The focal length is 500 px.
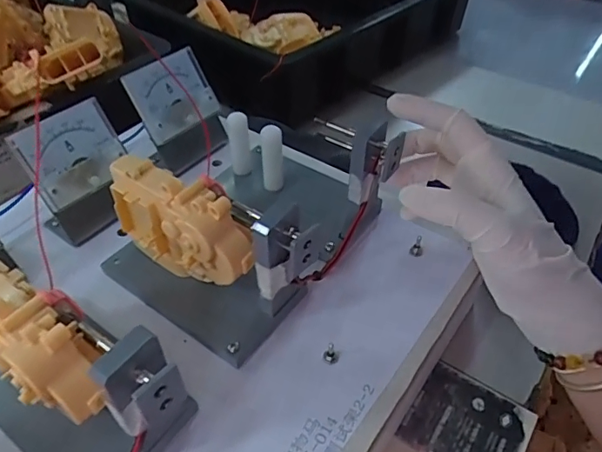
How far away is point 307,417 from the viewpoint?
0.871ft

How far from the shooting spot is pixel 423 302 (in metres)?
0.32

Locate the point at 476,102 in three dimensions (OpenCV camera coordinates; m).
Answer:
(0.302, -0.214, 0.860)

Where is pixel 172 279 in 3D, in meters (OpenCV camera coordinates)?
(-0.082, 0.034, 0.320)

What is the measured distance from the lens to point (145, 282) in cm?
32.3

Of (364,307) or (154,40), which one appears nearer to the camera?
(364,307)

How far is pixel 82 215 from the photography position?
0.35 metres

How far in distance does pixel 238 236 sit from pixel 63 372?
106 mm

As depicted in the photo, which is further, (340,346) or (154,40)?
(154,40)

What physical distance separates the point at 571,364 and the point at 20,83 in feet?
1.51

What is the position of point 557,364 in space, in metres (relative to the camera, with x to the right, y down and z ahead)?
(0.156, 0.085, 0.304)

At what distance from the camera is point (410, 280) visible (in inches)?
13.16

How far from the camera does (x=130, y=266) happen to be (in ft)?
1.08

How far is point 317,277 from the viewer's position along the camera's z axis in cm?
33.3

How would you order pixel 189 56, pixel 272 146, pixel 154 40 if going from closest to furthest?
pixel 272 146
pixel 189 56
pixel 154 40

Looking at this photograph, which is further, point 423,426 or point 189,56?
point 189,56

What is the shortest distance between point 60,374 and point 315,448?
12.8cm

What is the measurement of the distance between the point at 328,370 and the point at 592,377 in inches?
6.19

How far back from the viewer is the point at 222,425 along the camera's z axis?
26.3 cm

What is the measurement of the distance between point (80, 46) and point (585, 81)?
1021 millimetres

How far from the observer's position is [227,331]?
298 mm

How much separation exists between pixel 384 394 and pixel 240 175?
0.20m

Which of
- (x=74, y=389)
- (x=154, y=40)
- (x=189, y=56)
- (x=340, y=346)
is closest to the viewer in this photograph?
(x=74, y=389)
